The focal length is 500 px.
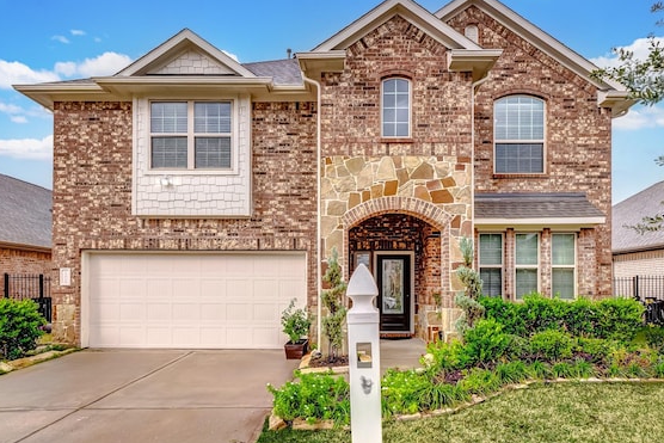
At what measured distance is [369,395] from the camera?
11.6 ft

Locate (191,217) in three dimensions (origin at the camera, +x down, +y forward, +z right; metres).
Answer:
(-0.08, 10.92, -3.10)

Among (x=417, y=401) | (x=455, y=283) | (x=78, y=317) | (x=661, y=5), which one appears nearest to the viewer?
(x=661, y=5)

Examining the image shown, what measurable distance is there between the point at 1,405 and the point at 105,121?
6.38m

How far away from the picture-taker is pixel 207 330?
11181mm

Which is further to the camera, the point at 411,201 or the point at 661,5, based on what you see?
the point at 411,201

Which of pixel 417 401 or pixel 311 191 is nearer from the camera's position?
pixel 417 401

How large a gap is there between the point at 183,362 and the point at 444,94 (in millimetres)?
7337

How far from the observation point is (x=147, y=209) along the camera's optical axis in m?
10.8

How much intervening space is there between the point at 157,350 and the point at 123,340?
87 centimetres

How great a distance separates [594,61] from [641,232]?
28.9 feet

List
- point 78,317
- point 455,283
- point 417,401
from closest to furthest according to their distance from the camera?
1. point 417,401
2. point 455,283
3. point 78,317

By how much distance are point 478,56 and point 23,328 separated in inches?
404

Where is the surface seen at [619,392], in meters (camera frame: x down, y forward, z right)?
(2.24, 6.53, 3.76)

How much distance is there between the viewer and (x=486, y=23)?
1190 centimetres

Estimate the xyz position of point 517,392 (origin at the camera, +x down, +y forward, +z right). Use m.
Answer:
(2.25, 6.55, 2.44)

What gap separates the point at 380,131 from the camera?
31.8 feet

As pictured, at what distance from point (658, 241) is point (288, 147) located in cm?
1333

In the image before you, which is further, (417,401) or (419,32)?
(419,32)

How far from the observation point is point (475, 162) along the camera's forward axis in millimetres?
11613

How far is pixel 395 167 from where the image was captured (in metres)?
9.61

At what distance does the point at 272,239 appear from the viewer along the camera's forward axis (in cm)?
1099

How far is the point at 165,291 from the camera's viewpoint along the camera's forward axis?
11.3m
